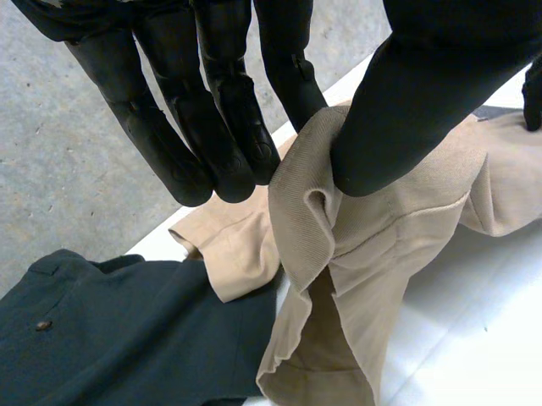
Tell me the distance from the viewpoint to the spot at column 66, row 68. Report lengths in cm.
52.9 centimeters
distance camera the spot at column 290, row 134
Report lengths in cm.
70.6 centimeters
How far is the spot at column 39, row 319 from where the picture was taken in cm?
37.8 centimeters
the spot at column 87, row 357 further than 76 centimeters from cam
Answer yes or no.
no
